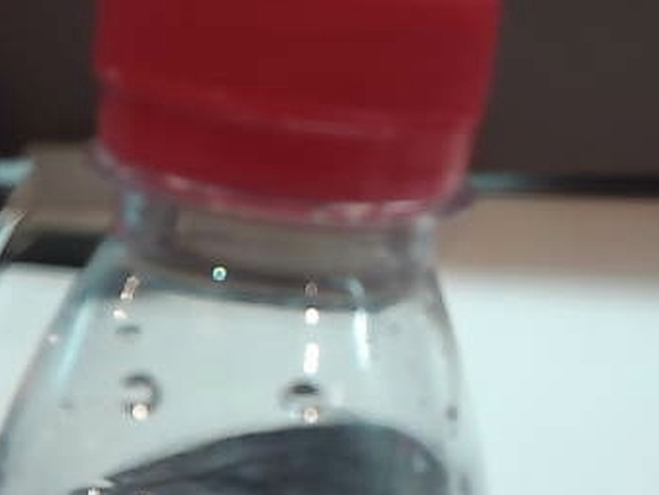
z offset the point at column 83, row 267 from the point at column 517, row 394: 21 cm
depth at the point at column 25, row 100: 72 cm
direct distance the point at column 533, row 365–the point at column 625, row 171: 17 cm
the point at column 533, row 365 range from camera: 45 cm
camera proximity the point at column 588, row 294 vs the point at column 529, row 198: The point at column 588, row 294
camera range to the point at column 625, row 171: 56 cm
